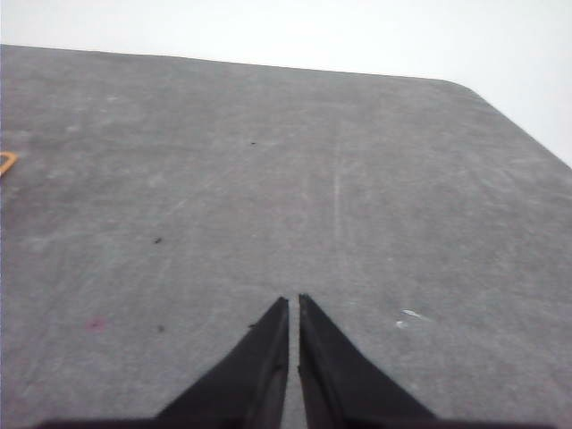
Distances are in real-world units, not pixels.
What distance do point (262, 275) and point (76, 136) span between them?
0.266m

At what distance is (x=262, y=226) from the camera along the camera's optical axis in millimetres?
325

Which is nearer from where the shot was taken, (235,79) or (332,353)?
(332,353)

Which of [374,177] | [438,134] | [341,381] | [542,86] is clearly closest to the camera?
[341,381]

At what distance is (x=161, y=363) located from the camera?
218 mm

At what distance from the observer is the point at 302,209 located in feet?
1.148

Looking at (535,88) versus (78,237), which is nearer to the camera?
(78,237)

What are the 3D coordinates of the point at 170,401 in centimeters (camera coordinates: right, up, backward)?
(-6.1, -9.4, -20.2)

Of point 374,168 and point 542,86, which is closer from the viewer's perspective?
point 374,168

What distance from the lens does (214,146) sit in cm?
42.7

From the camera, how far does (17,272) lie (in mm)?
258

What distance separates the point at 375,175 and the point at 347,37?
1.156 ft

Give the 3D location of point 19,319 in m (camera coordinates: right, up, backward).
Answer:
(-0.156, -0.060, -0.230)

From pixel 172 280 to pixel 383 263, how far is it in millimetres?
153

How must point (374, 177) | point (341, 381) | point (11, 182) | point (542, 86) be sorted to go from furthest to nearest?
point (542, 86)
point (374, 177)
point (11, 182)
point (341, 381)

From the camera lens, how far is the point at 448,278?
29.8cm

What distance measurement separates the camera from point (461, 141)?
511mm

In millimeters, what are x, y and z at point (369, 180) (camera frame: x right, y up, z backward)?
(76, 33, -404)

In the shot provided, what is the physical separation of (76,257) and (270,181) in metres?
0.175

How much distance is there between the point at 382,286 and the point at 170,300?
0.143 m

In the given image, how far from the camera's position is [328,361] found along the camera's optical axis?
0.084 metres

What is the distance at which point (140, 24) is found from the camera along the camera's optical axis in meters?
0.628

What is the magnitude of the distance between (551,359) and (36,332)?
0.303 meters
